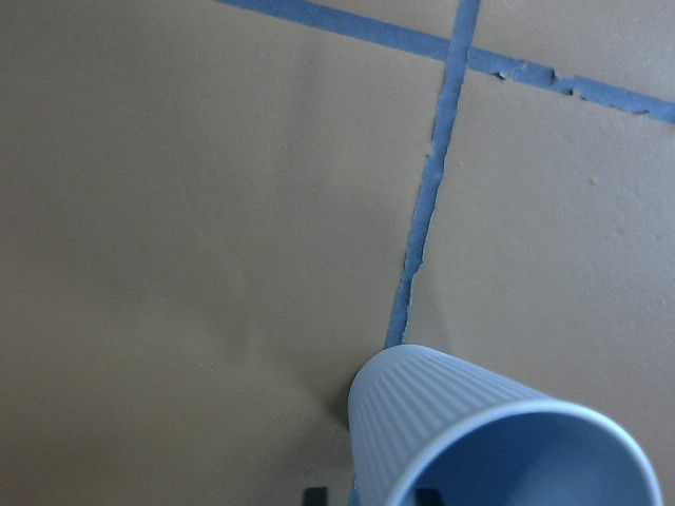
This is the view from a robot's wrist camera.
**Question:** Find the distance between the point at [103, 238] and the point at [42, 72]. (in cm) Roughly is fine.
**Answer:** 7cm

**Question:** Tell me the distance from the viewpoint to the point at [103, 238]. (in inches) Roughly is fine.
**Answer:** 8in

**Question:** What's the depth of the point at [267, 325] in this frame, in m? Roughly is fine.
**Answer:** 0.22m

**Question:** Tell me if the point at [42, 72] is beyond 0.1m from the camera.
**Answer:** yes

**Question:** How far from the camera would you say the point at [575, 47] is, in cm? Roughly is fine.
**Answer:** 23cm

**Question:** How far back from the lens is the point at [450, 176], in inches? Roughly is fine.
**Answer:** 9in

